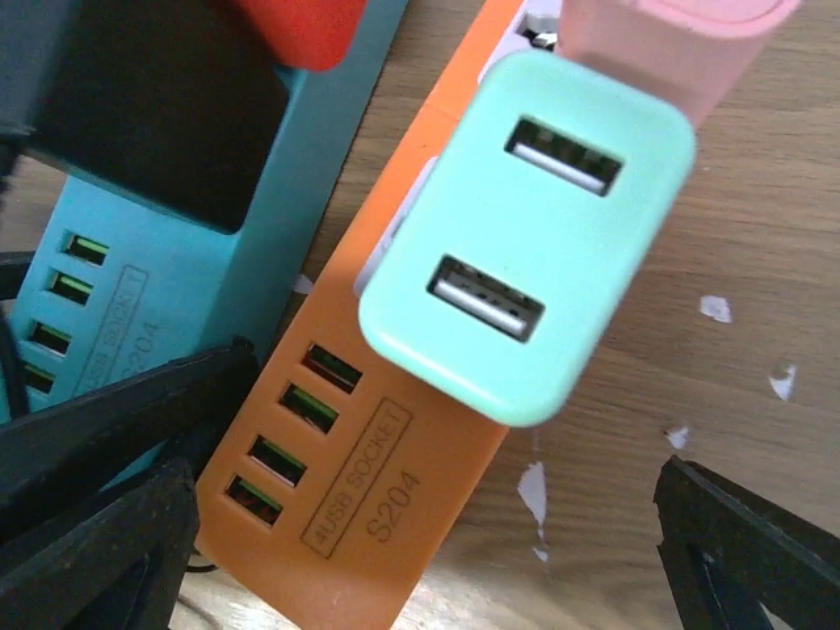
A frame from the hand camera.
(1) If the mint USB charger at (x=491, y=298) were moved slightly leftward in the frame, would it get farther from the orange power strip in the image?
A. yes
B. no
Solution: B
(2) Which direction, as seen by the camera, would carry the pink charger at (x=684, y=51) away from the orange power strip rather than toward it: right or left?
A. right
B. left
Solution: A
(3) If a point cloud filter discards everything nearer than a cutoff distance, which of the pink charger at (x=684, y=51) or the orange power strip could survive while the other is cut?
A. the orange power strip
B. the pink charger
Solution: A
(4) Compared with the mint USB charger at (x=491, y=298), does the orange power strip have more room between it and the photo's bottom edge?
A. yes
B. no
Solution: B
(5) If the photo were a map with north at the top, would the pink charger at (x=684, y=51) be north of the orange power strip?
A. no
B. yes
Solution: B
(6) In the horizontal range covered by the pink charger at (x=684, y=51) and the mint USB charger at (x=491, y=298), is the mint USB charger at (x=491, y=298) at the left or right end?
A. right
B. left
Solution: B
